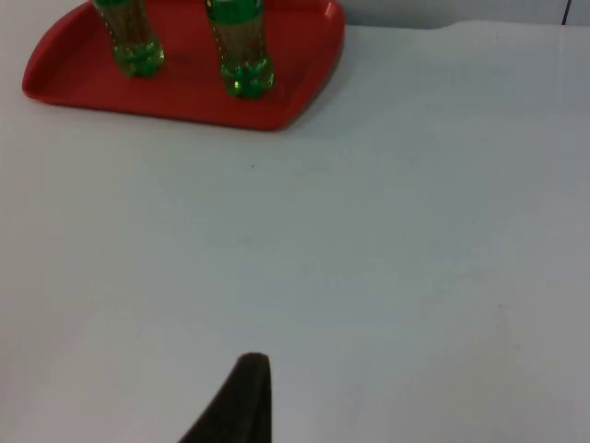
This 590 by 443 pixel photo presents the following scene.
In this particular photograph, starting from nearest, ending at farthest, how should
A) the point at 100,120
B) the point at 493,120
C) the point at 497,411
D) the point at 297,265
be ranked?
the point at 497,411, the point at 297,265, the point at 493,120, the point at 100,120

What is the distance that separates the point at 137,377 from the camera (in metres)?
0.439

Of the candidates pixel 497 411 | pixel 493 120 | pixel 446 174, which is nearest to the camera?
pixel 497 411

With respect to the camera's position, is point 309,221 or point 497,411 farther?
point 309,221

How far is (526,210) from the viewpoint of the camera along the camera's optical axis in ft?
1.655

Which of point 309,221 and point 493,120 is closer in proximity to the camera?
point 309,221

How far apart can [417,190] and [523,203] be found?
0.094m

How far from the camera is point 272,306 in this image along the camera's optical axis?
0.467 metres

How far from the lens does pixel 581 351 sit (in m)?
0.414

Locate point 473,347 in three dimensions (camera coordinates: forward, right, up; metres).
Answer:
(0.425, 0.135, -0.083)

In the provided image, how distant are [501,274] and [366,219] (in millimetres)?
125

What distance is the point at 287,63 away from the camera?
2.249 feet

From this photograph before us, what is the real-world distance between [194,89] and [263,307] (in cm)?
32.4

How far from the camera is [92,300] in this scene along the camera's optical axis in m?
0.492

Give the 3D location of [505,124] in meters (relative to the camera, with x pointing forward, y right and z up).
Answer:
(0.581, 0.217, 0.116)

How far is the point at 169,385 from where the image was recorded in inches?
17.00

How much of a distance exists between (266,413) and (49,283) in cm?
45.9

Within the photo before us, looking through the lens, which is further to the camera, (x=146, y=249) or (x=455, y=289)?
(x=146, y=249)

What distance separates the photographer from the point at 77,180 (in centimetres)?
59.5

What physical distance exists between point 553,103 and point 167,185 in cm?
41.0

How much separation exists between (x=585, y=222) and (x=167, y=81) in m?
0.484

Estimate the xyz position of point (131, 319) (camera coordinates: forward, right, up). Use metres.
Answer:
(0.474, -0.137, -0.069)

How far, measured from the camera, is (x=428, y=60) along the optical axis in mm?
666
